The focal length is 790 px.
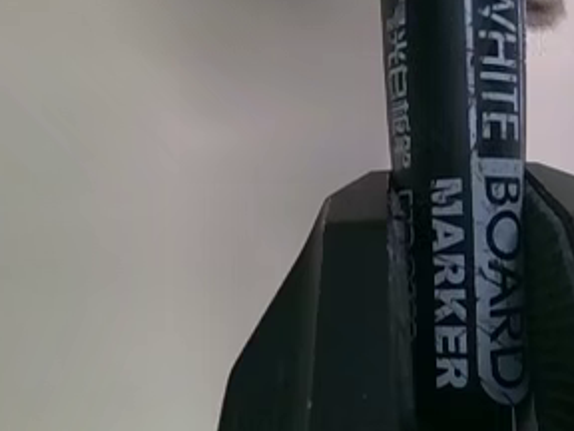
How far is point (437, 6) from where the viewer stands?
8.6 cm

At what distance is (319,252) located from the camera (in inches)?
2.97

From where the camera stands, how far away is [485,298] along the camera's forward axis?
0.272 ft

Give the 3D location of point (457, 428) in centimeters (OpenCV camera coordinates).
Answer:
(1.8, 2.2, 8.4)

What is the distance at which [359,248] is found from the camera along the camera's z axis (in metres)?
0.075

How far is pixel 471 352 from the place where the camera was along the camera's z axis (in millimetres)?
83

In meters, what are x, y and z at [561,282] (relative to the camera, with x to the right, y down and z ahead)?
(0.025, 0.006, 0.071)

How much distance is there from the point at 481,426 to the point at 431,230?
0.021 meters

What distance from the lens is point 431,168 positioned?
0.086 meters

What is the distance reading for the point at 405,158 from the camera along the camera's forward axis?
3.48 inches

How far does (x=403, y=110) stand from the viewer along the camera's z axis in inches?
3.50

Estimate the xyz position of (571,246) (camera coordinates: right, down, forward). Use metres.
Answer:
(0.027, 0.003, 0.073)

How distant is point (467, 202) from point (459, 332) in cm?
1.4

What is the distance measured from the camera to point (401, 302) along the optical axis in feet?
0.240
